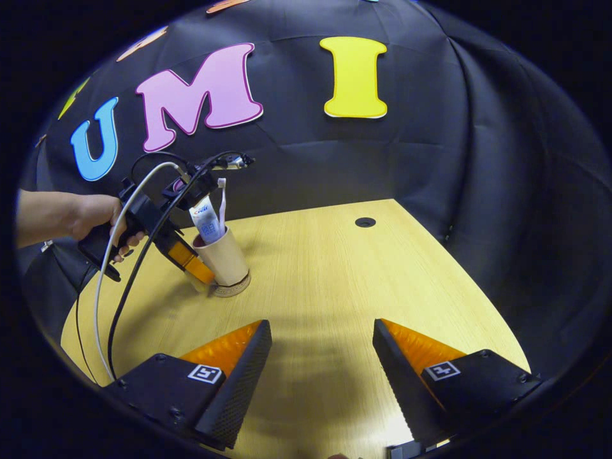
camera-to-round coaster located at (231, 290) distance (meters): 0.370
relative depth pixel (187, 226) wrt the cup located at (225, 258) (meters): 0.332
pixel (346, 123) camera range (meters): 0.458
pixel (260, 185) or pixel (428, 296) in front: pixel (428, 296)
